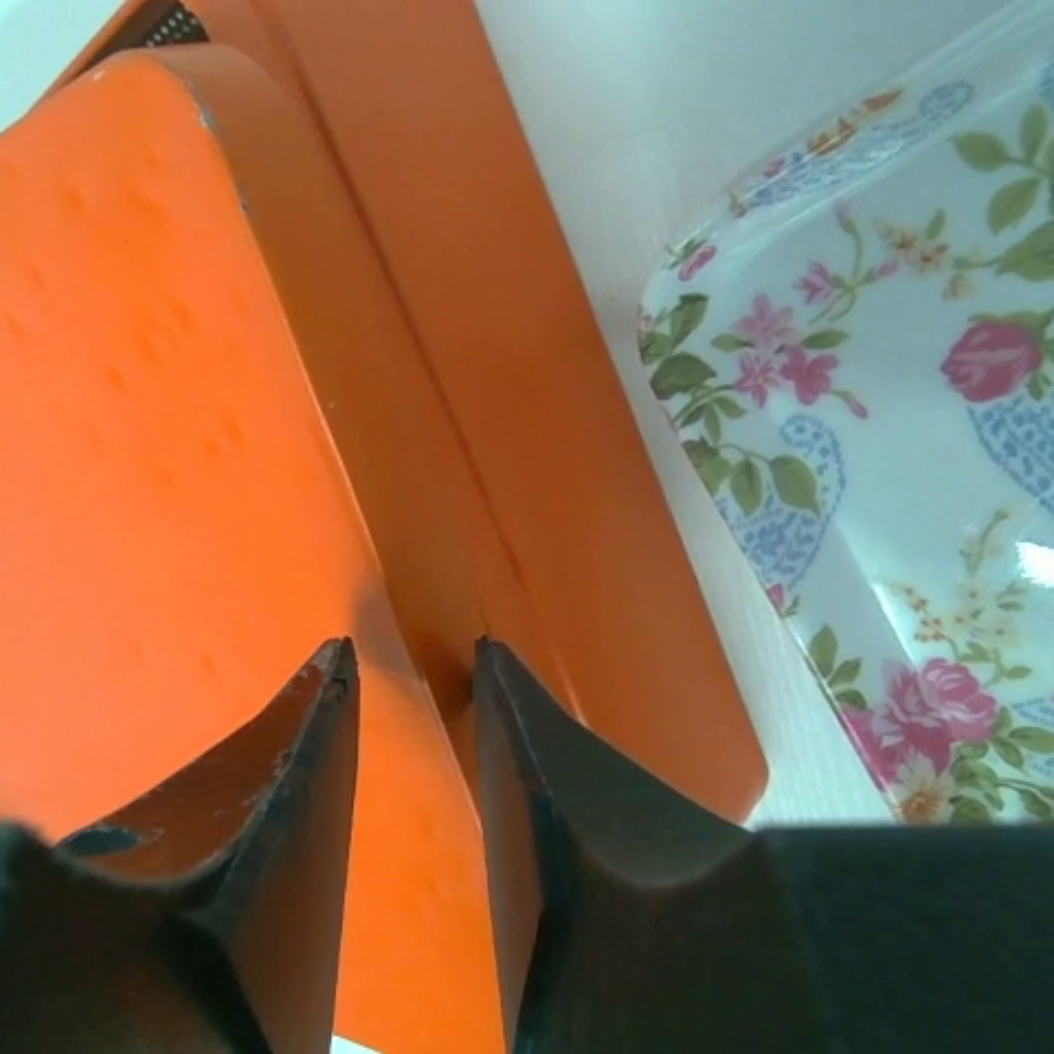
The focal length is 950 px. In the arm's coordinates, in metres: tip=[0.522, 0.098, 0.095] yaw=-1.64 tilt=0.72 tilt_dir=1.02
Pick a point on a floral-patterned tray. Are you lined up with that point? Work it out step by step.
Floral-patterned tray: at (995, 330)
Going straight down, the gripper lands at: (555, 536)
Offset right in the picture ≈ 0.057 m
Offset up in the picture ≈ 0.045 m
Picture right, in the arm's axes = (cos(yaw), sin(yaw)) = (cos(-1.64), sin(-1.64)) = (-0.069, -0.998)
Picture up, in the arm's axes = (-sin(yaw), cos(yaw)) = (0.998, -0.069)
Move = offset right · picture right + offset up · picture up = 0.057 · (-0.069, -0.998) + 0.045 · (0.998, -0.069) = (0.041, -0.060) m
New position = tip + move = (0.522, 0.098) + (0.041, -0.060) = (0.563, 0.038) m
Length of the move = √(0.041² + (-0.060)²) = 0.073 m
Lined up (within 0.02 m)? 0.073 ≥ 0.02, so no
